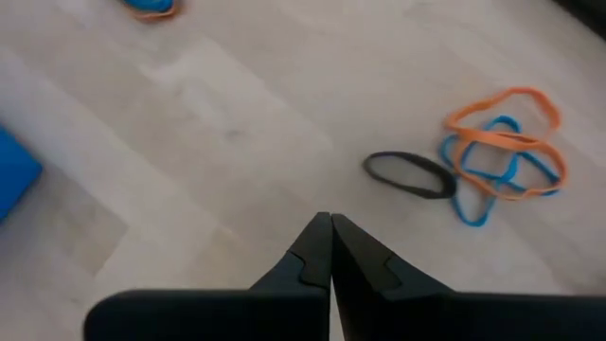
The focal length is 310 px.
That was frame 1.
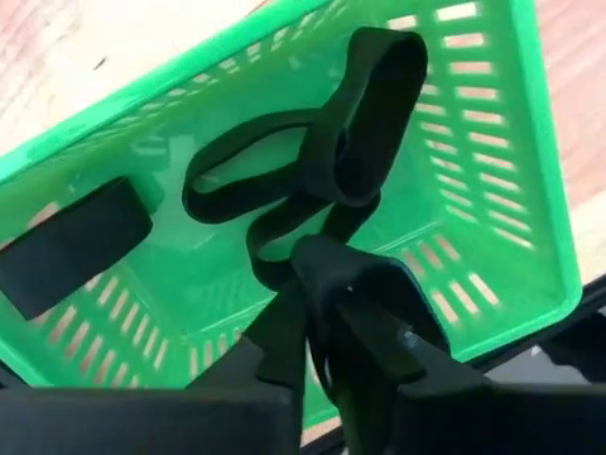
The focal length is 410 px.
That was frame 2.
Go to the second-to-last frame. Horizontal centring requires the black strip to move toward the left.
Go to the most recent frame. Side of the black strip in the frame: left.
